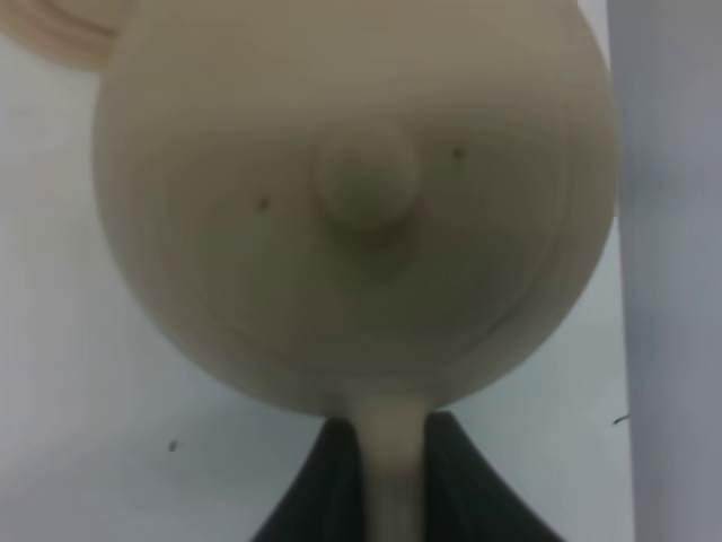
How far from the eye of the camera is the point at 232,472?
19.4 centimetres

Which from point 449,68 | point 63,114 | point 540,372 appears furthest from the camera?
point 540,372

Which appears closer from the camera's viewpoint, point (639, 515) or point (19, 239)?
point (19, 239)

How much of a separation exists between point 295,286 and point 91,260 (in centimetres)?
6.2

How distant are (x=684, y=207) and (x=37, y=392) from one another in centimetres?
27.5

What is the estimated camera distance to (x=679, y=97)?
307mm

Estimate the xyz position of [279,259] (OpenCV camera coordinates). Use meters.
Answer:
(-0.016, -0.003, 0.138)

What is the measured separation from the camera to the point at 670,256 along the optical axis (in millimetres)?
319

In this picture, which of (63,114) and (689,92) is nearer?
(63,114)

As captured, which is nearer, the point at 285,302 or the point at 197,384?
the point at 285,302

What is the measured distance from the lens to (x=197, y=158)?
5.28 inches

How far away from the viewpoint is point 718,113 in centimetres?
29.5

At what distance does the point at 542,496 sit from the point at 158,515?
160 mm

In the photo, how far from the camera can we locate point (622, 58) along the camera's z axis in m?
0.317

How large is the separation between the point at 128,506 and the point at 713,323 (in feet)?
0.850

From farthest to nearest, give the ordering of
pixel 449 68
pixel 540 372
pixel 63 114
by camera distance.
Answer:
pixel 540 372
pixel 63 114
pixel 449 68

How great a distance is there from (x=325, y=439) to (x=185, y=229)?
5.6cm

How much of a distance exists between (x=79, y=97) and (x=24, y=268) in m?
0.044

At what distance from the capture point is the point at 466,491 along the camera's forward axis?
8.9 cm

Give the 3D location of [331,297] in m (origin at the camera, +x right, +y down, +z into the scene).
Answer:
(-0.006, 0.005, 0.140)

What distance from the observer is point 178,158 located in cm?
13.5

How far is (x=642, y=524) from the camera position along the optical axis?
32.3 cm

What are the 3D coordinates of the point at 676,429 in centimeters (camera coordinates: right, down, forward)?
(15.3, 7.4, 33.1)
